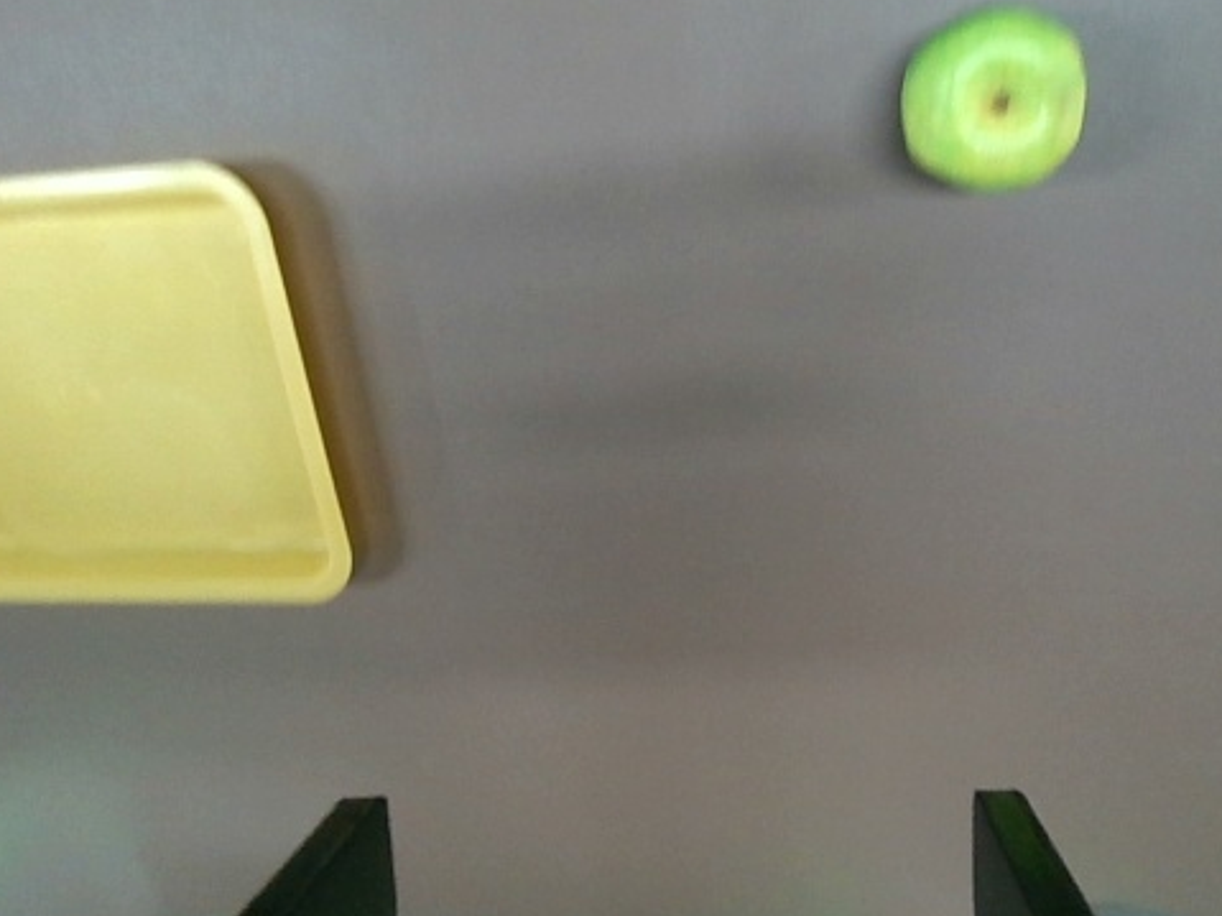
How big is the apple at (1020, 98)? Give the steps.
True size ≈ 7.6 cm
Opposite edges: (901, 98), (1085, 98)
Apparent size = 1085 - 901 = 184 px
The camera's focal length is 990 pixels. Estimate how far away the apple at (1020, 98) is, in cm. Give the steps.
Distance = focal length * true size / apparent size = 990 * 7.6 / 184 = 40.9 cm
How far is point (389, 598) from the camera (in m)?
0.636
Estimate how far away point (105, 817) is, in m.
0.760
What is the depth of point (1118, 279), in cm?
48.9
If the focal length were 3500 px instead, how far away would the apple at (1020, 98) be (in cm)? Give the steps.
Distance = focal length * true size / apparent size = 3500 * 7.6 / 184 = 144.6 cm
